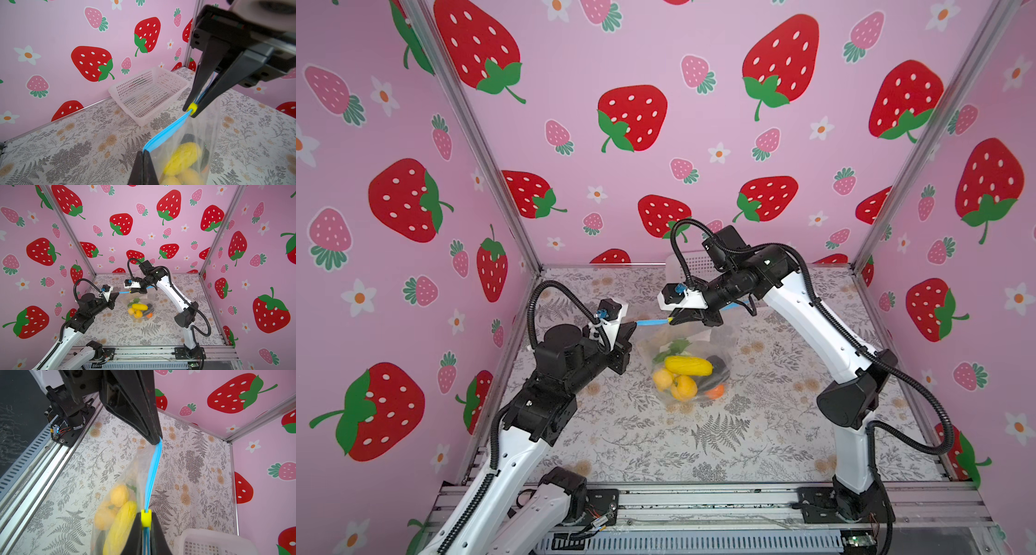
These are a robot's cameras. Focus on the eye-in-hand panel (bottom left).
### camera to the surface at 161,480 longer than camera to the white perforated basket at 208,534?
Yes

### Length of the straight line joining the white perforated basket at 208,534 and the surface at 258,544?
Around 26.8 cm.

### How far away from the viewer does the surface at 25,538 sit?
The camera is 28.2 cm from the surface at 25,538.

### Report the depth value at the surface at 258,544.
38.2 cm.

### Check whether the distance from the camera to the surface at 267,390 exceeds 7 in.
Yes

